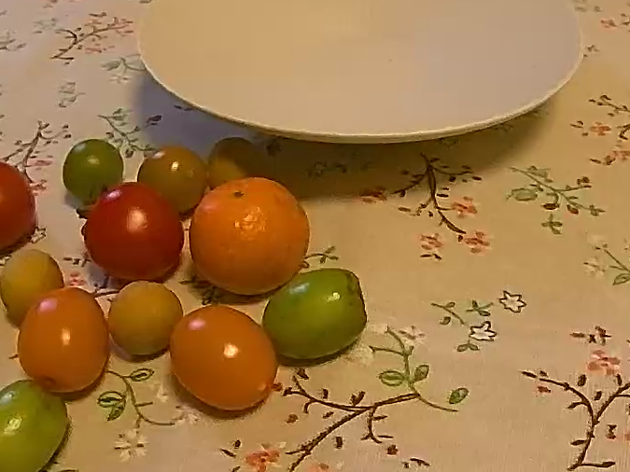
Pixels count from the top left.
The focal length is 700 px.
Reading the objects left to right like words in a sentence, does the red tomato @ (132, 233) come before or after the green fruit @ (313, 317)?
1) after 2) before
2) before
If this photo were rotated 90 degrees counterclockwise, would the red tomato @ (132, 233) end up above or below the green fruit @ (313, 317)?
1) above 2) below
2) below
